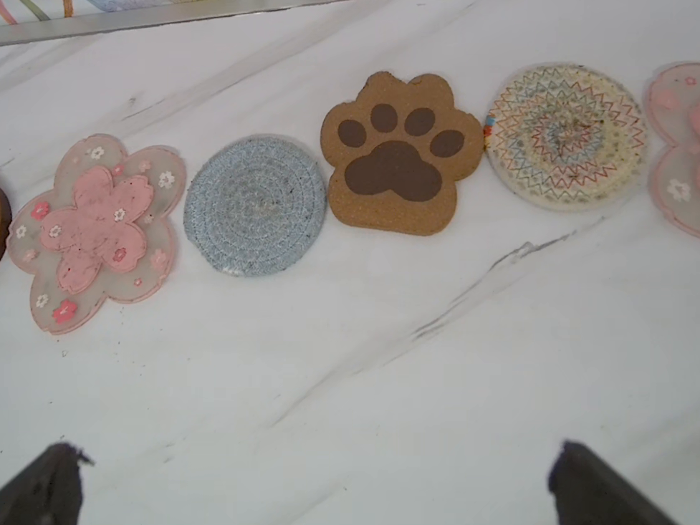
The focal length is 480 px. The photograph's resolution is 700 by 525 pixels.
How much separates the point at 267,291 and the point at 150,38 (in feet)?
0.85

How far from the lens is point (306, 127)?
0.37 metres

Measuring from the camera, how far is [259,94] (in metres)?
0.38

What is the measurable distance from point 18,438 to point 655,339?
1.354 ft

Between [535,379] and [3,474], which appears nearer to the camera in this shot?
[535,379]

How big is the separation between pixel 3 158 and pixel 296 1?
11.59 inches

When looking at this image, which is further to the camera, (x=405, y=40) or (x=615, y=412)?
(x=405, y=40)

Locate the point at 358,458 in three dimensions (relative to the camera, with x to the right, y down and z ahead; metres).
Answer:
(0.003, 0.107, 0.304)

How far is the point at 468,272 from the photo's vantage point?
1.062 feet

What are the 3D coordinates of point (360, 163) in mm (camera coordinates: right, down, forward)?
(6, -69, 348)

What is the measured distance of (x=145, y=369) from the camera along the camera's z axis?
13.12 inches

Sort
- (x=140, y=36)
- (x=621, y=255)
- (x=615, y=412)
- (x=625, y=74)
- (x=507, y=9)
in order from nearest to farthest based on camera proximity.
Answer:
(x=615, y=412)
(x=621, y=255)
(x=625, y=74)
(x=507, y=9)
(x=140, y=36)

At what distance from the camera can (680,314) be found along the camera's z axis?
0.995ft

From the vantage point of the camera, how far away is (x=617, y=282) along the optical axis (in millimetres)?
311

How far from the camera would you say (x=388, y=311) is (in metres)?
0.32

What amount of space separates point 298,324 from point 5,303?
235mm

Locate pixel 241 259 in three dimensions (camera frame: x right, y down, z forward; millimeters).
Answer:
(-79, -3, 341)

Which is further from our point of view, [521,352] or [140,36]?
[140,36]

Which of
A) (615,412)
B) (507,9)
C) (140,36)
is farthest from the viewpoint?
(140,36)

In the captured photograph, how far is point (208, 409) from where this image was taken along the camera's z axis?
32.1 cm

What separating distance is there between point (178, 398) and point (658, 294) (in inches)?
12.06

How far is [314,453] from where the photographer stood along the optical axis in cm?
30.7

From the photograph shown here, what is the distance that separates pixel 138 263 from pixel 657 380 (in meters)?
0.34
